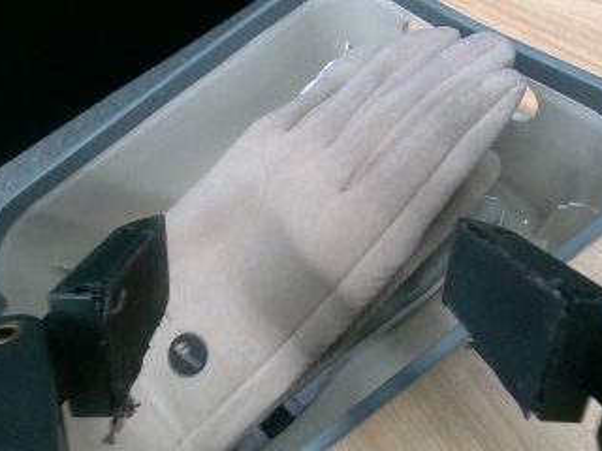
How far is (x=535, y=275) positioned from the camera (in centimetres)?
7.3

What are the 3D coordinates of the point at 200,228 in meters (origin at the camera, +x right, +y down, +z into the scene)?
(-0.039, 0.001, 0.155)

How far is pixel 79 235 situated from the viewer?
0.244 meters

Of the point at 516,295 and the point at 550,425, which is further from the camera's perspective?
the point at 550,425

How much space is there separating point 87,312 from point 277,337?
0.071 meters

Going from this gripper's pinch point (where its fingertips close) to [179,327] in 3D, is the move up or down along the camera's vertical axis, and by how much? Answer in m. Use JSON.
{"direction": "down", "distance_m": 0.029}

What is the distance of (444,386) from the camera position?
0.683 feet

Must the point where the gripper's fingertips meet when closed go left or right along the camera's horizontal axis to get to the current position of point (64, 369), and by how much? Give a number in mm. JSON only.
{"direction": "left", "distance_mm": 37}

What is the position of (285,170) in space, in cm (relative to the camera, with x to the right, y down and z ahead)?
(-0.6, -2.0, 14.8)

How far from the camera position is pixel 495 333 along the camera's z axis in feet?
0.269

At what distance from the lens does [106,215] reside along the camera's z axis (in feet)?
0.813

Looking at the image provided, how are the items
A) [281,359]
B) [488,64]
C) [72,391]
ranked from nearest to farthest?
[72,391]
[281,359]
[488,64]

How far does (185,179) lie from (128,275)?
21.0cm

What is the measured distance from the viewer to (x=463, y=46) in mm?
171

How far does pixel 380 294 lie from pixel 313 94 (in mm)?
88

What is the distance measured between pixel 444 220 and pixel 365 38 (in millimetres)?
150

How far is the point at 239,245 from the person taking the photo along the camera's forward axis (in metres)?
0.143

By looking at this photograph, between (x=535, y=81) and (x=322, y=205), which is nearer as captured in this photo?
(x=322, y=205)

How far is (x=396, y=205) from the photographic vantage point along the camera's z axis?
0.125 m

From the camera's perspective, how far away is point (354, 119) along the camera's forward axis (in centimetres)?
14.9

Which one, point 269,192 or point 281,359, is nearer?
point 281,359

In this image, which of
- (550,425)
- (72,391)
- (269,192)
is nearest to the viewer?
(72,391)

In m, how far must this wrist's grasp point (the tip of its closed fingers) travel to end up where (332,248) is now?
0.013

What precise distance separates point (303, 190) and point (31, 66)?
91.9cm

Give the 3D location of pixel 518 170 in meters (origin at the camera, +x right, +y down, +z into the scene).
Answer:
(0.113, -0.029, 0.222)

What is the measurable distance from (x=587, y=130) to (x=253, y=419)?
0.555 feet

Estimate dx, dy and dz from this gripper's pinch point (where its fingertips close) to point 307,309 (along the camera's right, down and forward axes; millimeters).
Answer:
(3, 18, 9)
